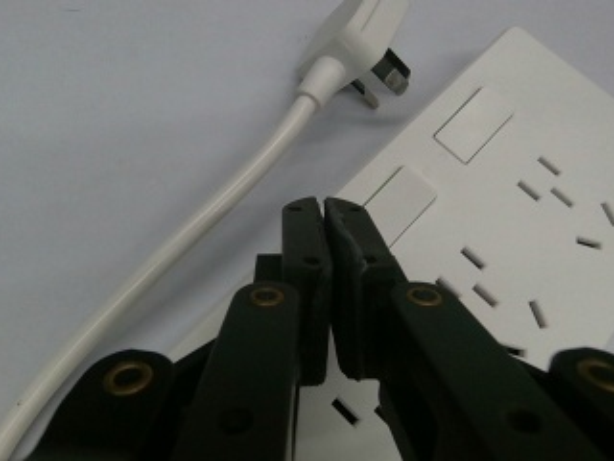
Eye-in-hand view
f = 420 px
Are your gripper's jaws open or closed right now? My gripper's jaws are closed, or very nearly so.
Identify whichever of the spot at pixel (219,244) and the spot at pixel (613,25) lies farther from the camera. the spot at pixel (613,25)
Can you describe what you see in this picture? A black gripper is in front of a white power strip with slotted sockets, and a white plug on a cord lies beside it on a pale surface.
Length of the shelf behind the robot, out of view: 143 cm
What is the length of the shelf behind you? The shelf behind me is 143 cm long.
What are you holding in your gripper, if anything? I don't appear to be holding anything.
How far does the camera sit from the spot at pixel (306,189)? 15.1 cm
